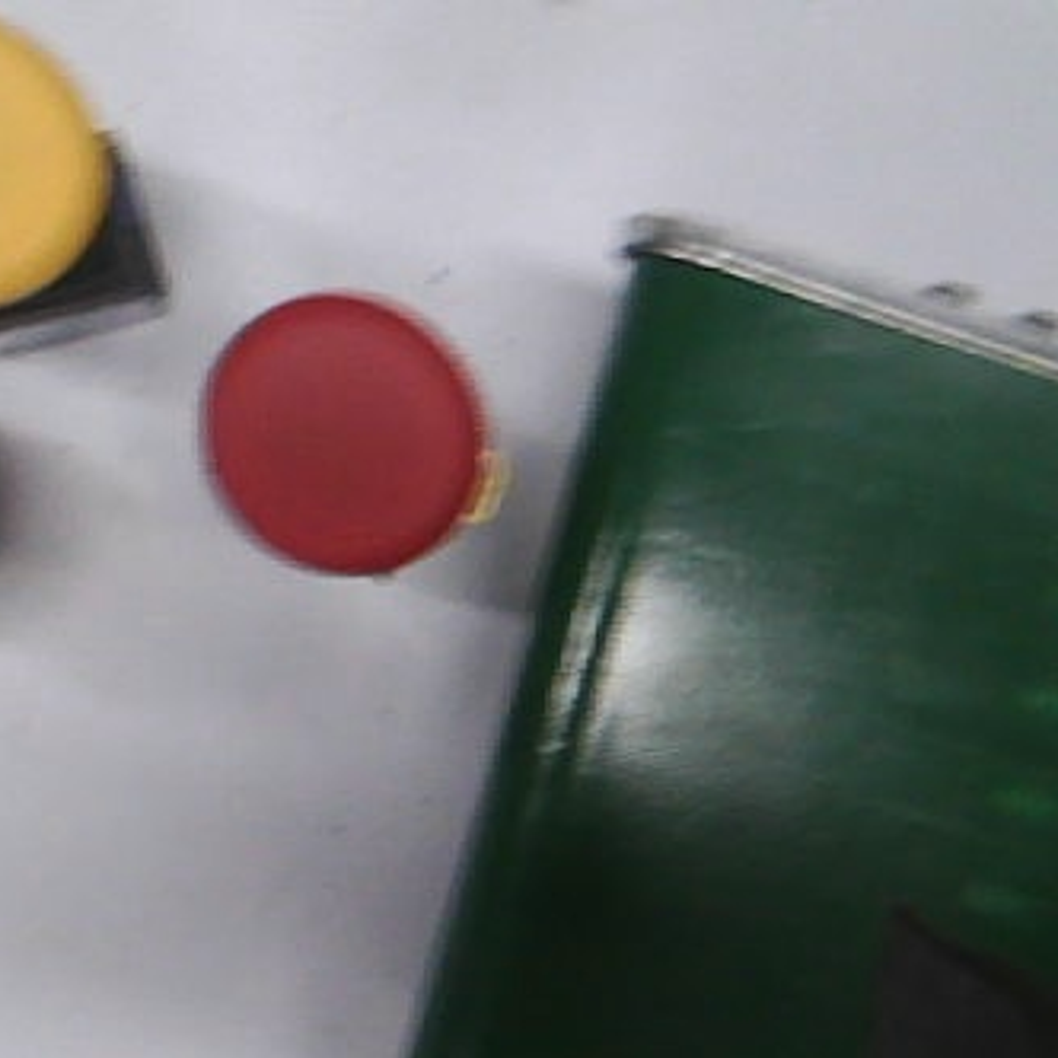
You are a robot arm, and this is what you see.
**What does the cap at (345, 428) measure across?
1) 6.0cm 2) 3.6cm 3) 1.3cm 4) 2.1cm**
2)

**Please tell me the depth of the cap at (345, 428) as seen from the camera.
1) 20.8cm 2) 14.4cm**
1)

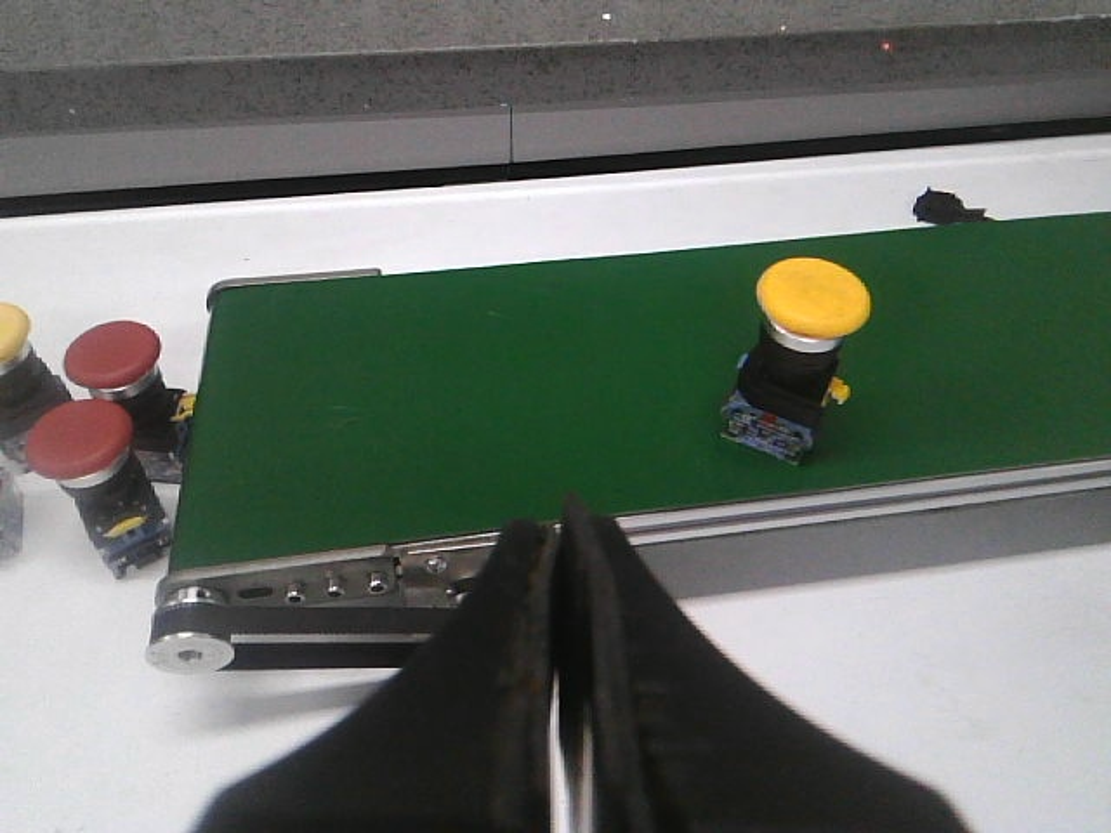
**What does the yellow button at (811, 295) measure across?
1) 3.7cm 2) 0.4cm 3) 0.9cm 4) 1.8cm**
1)

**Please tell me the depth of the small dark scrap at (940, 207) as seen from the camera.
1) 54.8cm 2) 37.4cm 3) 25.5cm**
1)

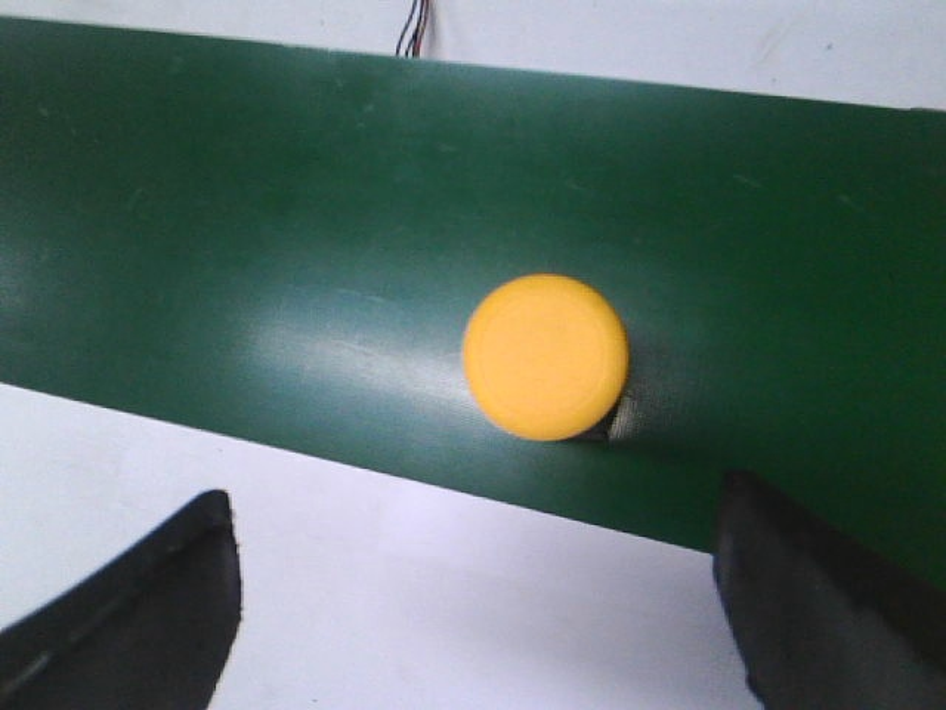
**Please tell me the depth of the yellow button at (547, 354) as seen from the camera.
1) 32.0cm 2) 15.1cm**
2)

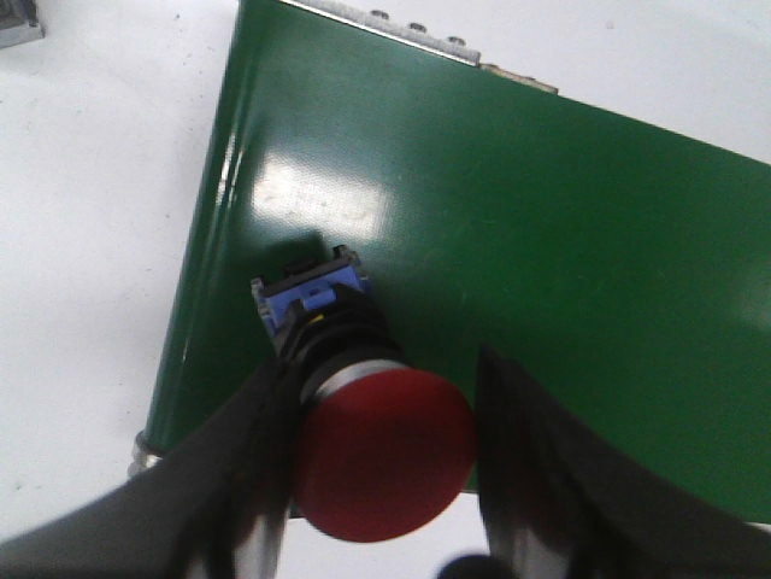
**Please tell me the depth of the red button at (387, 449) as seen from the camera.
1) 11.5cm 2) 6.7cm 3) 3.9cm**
1)

